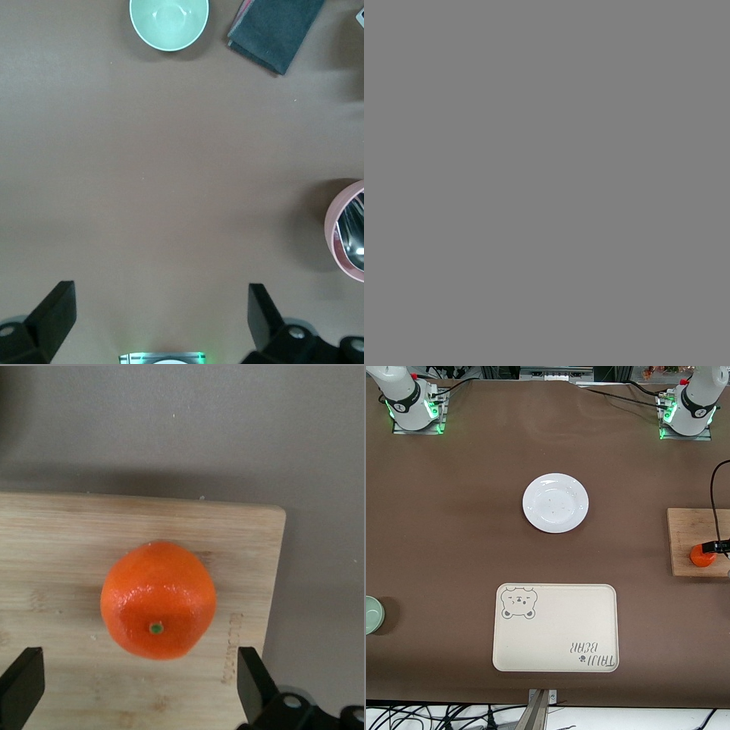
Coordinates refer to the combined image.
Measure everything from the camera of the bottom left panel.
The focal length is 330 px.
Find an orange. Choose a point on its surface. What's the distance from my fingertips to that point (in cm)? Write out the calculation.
Where the fingertips would meet: pixel (141, 654), depth ≈ 16.4 cm
Orange: pixel (158, 599), depth ≈ 19.0 cm
Forward = object depth − fingertip depth = 19.0 − 16.4 = 2.6 cm
Right of the fingertips ≈ 0.8 cm
Down from the fingertips ≈ -2.2 cm
Straight-line distance = √(forward² + right² + down²) = √(2.6² + 0.8² + (-2.2)²) = 3.5 cm
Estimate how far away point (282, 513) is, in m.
0.23
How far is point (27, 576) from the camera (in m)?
0.24
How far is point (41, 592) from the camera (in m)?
0.24
